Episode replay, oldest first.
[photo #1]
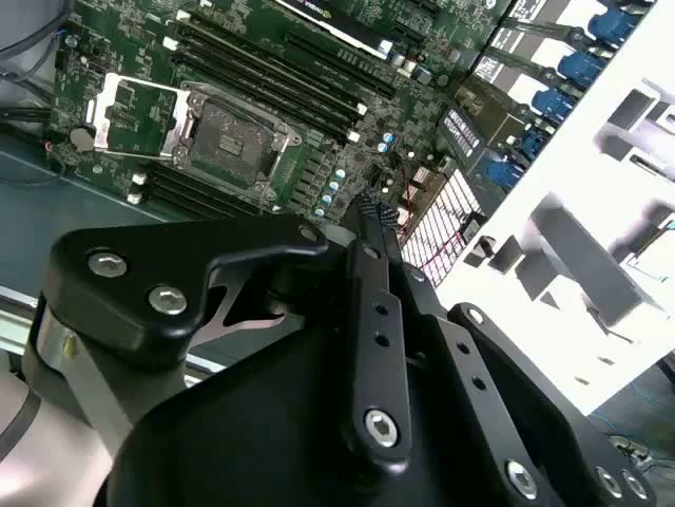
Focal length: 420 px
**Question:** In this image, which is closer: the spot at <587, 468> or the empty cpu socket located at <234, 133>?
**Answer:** The spot at <587, 468>.

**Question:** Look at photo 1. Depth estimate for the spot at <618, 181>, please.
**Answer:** Around 37 centimeters.

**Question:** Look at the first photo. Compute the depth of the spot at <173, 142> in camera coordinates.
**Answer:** Around 34 centimeters.

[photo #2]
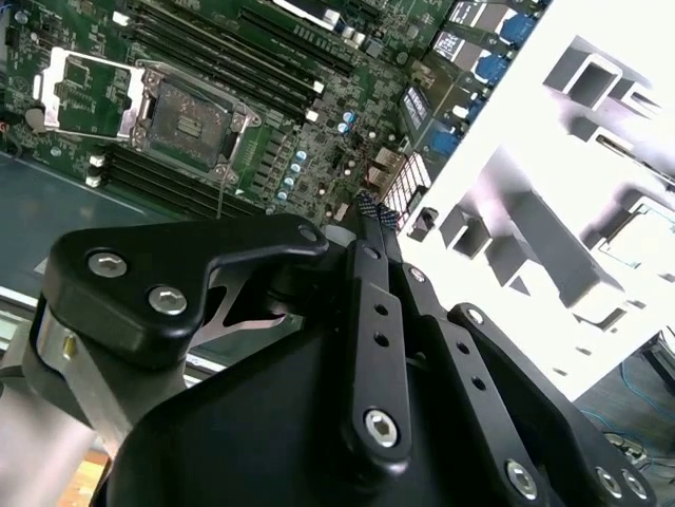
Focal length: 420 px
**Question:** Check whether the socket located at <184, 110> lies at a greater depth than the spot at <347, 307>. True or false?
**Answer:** True.

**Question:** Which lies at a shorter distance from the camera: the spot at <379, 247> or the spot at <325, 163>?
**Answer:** The spot at <379, 247>.

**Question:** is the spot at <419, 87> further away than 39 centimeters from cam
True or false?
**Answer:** False.

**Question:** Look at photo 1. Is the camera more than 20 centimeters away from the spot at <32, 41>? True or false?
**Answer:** True.

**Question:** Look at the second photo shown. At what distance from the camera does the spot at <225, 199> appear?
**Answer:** Around 37 centimeters.

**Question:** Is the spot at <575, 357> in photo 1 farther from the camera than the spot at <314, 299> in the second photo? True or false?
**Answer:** True.

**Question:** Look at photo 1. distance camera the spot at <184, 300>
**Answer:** Around 7 centimeters.

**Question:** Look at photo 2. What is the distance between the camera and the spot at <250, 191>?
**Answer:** Around 37 centimeters.

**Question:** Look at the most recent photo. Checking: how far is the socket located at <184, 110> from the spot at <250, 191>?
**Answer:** Around 8 centimeters.

